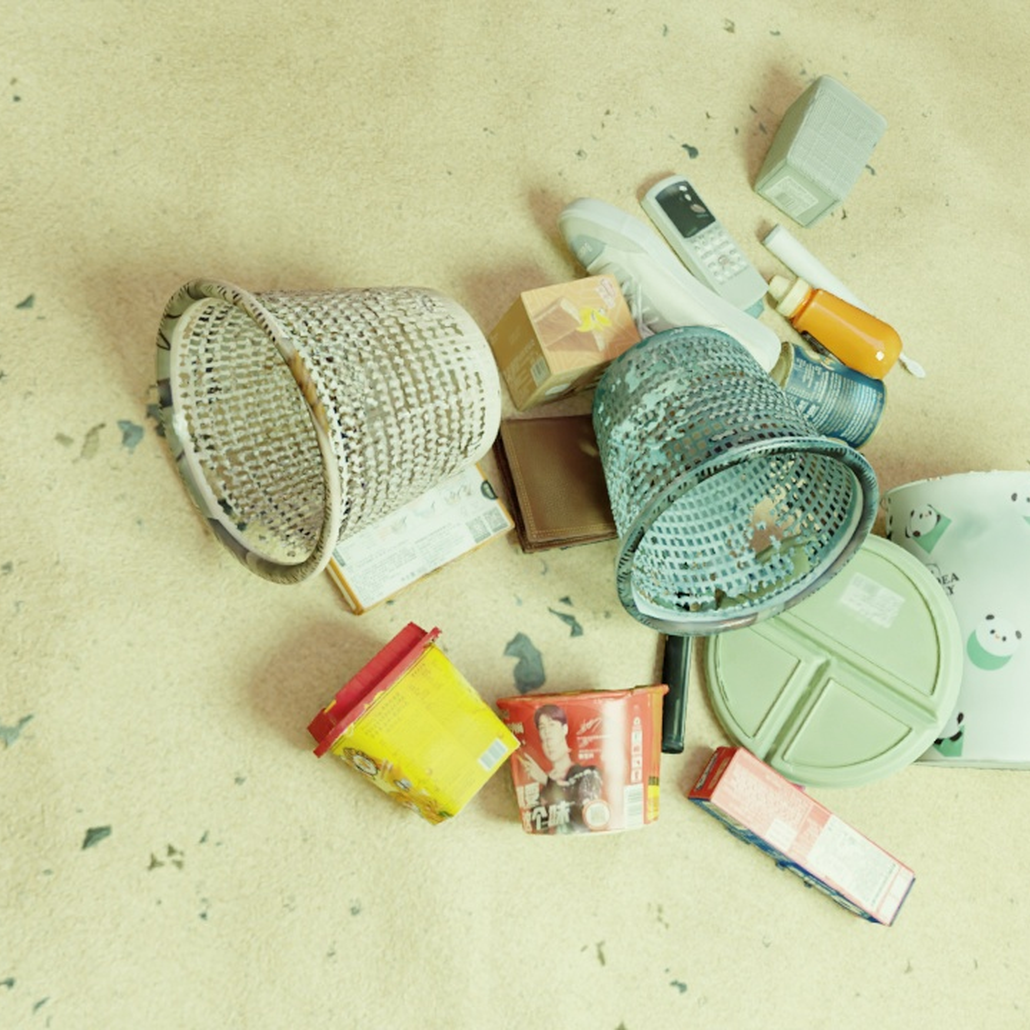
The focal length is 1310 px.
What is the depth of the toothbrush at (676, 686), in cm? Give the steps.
Edge pixels: (677, 635), (669, 753)
Actual size across the view ≈ 10.5 cm
Apparent size = √((677 − 669)² + (753 − 635)²) = 118 px
Depth = focal length × actual size ÷ apparent size = 1310 × 10.5 ÷ 118 = 116.6 cm
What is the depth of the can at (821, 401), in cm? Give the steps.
Edge pixels: (770, 371), (879, 420)
Actual size across the view ≈ 11.7 cm
Apparent size = √((879 − 770)² + (420 − 371)²) = 120 px
Depth = focal length × actual size ÷ apparent size = 1310 × 11.7 ÷ 120 = 127.7 cm
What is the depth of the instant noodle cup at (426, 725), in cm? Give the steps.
Edge pixels: (437, 628), (319, 756)
Actual size across the view ≈ 13.1 cm
Apparent size = √((437 − 319)² + (756 − 628)²) = 174 px
Depth = focal length × actual size ÷ apparent size = 1310 × 13.1 ÷ 174 = 98.6 cm
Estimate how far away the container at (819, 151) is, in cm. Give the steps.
Edge pixels: (855, 94), (778, 210)
Actual size across the view ≈ 14.3 cm
Apparent size = √((855 − 778)² + (210 − 94)²) = 139 px
Depth = focal length × actual size ÷ apparent size = 1310 × 14.3 ÷ 139 = 134.8 cm
